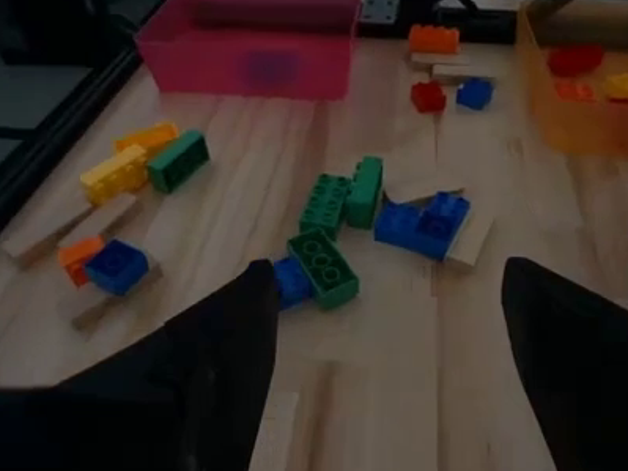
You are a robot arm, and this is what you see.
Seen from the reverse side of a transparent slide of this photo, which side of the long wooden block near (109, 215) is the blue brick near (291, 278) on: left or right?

left

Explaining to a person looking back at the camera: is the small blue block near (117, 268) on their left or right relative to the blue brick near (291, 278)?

right

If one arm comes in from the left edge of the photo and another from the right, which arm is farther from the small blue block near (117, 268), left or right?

right

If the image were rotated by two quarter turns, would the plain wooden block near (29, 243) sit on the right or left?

right

